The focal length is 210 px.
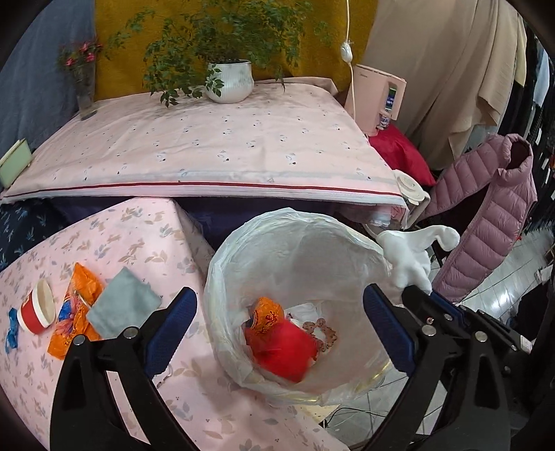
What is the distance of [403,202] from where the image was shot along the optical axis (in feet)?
1.15

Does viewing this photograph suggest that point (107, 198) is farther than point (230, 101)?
No

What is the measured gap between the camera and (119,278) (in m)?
0.21

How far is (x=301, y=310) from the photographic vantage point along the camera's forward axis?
17.30 inches

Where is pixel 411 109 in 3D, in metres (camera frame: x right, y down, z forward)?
(0.646, -0.558, 0.772)

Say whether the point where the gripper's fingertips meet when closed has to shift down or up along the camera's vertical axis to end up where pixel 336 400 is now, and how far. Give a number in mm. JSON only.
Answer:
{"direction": "down", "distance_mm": 135}

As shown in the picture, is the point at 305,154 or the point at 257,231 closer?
the point at 257,231

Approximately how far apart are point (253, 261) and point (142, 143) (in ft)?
1.25

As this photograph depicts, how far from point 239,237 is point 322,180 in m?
0.17

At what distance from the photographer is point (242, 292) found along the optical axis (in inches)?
12.98

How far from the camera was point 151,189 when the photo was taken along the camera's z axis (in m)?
0.32

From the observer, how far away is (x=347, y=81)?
681 mm

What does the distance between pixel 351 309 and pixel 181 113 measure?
0.65 meters

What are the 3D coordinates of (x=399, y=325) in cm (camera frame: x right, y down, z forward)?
(4.9, 4.1, 7.0)

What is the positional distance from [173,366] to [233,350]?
0.243ft

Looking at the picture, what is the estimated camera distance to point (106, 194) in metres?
0.32

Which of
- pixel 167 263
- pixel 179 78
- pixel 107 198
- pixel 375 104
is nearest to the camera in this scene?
pixel 167 263

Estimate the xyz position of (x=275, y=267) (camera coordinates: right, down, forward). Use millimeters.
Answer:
(-5, 76, 373)

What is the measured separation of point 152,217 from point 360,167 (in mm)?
386

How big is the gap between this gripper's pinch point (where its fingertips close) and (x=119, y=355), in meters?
0.10

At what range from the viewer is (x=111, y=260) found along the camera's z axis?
0.24 meters

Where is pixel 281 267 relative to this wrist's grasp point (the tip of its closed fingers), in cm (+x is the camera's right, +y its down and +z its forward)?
(0.6, 4.2, 24.8)

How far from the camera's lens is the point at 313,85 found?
738 millimetres

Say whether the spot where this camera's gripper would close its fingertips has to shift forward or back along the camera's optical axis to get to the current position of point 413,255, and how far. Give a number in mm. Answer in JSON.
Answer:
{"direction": "forward", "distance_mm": 20}

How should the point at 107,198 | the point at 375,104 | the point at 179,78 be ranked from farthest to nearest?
the point at 375,104 → the point at 179,78 → the point at 107,198

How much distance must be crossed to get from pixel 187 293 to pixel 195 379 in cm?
14.6

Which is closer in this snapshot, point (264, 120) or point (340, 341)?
point (340, 341)
